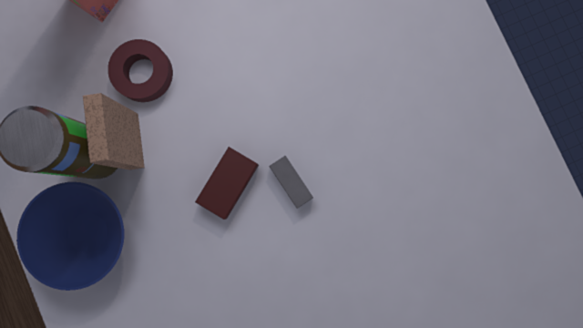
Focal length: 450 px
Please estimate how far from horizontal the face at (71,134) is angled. 90°.
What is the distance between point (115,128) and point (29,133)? 3.0 inches.
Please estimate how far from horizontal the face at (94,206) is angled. 46°.
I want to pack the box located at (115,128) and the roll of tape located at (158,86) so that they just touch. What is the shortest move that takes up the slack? 0.5 inches.
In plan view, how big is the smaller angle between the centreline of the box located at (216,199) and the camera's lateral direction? 59°.
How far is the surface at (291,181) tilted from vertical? 90°.
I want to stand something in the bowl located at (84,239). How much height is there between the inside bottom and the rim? 1.5 inches.
